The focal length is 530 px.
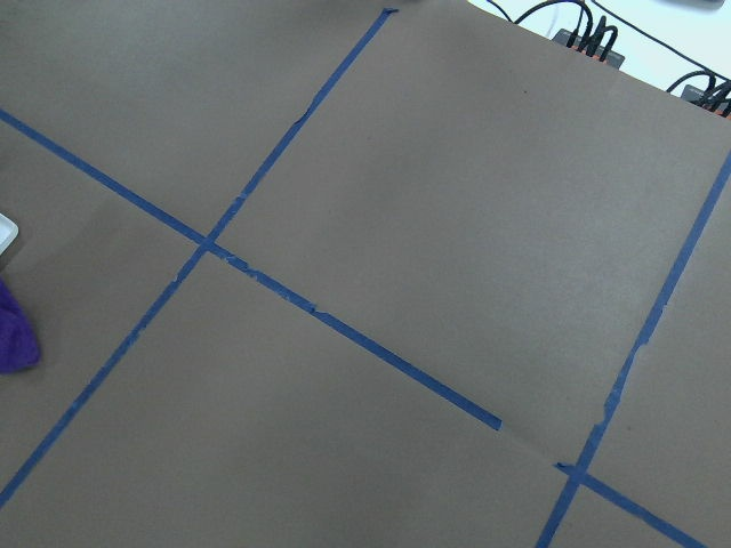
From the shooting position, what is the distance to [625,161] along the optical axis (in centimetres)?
54.0

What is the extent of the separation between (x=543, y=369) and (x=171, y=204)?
393 mm

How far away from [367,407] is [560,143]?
33.4 cm

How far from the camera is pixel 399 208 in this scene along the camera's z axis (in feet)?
1.736

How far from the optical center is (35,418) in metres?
0.467

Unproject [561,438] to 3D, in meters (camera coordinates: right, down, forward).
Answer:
(0.165, 0.142, 0.449)

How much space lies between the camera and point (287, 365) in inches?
18.80

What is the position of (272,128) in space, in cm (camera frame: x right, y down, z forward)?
(-10.1, -15.4, 56.6)

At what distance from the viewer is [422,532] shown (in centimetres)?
42.7

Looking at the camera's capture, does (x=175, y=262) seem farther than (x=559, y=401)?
Yes

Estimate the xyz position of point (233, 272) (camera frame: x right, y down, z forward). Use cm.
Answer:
(-12.9, 0.0, 51.1)

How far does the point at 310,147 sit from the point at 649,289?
0.361m

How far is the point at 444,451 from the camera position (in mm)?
448

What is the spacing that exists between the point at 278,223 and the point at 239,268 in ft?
0.196

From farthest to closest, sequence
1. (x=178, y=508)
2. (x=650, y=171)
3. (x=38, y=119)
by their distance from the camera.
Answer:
(x=38, y=119) > (x=650, y=171) > (x=178, y=508)

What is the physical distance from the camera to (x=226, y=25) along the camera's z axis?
24.31 inches

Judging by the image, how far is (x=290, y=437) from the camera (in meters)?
0.456

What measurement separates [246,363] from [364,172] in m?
0.224

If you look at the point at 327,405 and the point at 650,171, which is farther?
the point at 650,171

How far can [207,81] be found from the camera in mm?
590

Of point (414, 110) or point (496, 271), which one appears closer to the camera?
point (496, 271)

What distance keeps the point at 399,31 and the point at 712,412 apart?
0.500 metres

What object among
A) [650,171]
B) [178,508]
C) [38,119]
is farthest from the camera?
[38,119]
